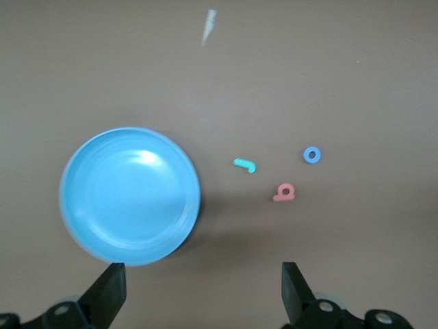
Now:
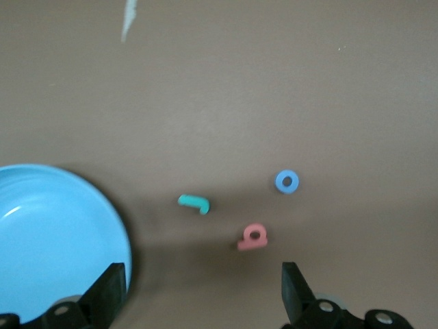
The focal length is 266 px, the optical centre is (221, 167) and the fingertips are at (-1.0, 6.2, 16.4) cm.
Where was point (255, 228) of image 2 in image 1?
[286, 186]
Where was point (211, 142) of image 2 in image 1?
[260, 122]
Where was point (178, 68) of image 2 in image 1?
[241, 67]
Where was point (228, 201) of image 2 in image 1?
[269, 165]
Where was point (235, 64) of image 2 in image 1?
[281, 67]
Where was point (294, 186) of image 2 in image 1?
[317, 159]
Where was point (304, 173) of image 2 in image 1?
[325, 150]
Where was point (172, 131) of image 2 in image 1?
[232, 113]
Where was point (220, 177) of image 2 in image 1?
[264, 148]
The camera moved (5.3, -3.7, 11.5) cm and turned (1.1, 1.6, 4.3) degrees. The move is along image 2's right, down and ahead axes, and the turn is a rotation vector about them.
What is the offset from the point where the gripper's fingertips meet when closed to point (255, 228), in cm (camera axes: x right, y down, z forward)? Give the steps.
In image 1: (286, 186)
Lens distortion: small
With the camera's turn undone = (286, 186) rotated by (-1.1, -1.6, -4.3) degrees = (280, 186)
Parallax in y = 186 - 228 = -42 px
Pixels from centre = 186 - 167 = 19 px
Depth = (focal length * move down - pixels from centre * move ahead) / parallax = (266 * (-3.7) - 19 * 11.5) / (-42) = (-984.2 - 218.5) / (-42) = -1202.7 / (-42) = 28.6 cm
Right of the camera = (x - centre x) * depth / focal length = (255 - 221) * 28.6 / 266 = 3.7 cm
Down from the camera = (y - centre y) * depth / focal length = (228 - 167) * 28.6 / 266 = 6.6 cm
Offset = (right, down, depth) - fingertips = (3.7, 6.6, 28.6) - (-1.0, 6.2, 16.4) = (4.7, 0.4, 12.2) cm
Between the fingers? no
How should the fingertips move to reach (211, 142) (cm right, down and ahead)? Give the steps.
In image 1: (260, 122)
Lens distortion: small
With the camera's turn undone = (260, 122) rotated by (-1.1, -1.6, -4.3) degrees = (249, 125)
Parallax in x = 249 - 211 = 38 px
Pixels from centre = 249 - 221 = 28 px
Depth = (focal length * move right - pixels from centre * move ahead) / parallax = (266 * 5.3 - 28 * 11.5) / 38 = (1409.8 - 322) / 38 = 1087.8 / 38 = 28.6 cm
Right of the camera = (x - centre x) * depth / focal length = (211 - 221) * 28.6 / 266 = -1.1 cm
Down from the camera = (y - centre y) * depth / focal length = (142 - 167) * 28.6 / 266 = -2.7 cm
Offset = (right, down, depth) - fingertips = (-1.1, -2.7, 28.6) - (-1.0, 6.2, 16.4) = (-0.1, -8.9, 12.2) cm
Between the fingers? no
